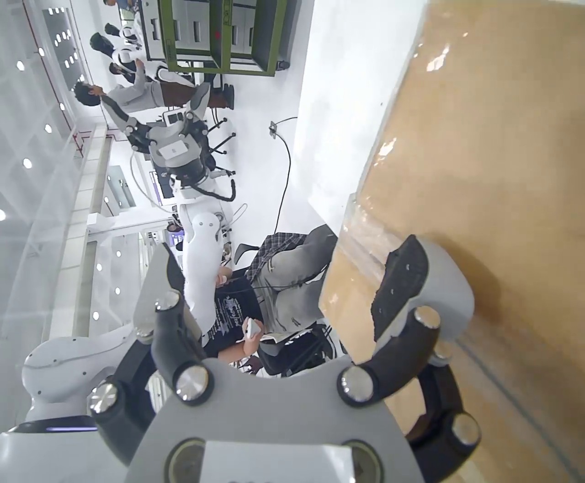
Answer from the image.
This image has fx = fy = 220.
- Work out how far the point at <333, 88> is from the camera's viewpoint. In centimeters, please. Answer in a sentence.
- The point at <333, 88> sits 34.0 centimeters from the camera.
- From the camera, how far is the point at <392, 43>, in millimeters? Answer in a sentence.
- The camera is separated from the point at <392, 43> by 238 millimeters.
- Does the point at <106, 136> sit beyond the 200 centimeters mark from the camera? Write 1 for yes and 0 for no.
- 1
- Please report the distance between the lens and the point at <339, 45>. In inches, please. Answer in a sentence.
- The camera is separated from the point at <339, 45> by 12.0 inches.
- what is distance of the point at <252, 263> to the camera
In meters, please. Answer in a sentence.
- In camera coordinates, the point at <252, 263> has a depth of 1.098 meters.
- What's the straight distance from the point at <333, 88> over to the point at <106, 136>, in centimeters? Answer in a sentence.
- Going straight from the point at <333, 88> to the point at <106, 136> covers 688.3 centimeters.
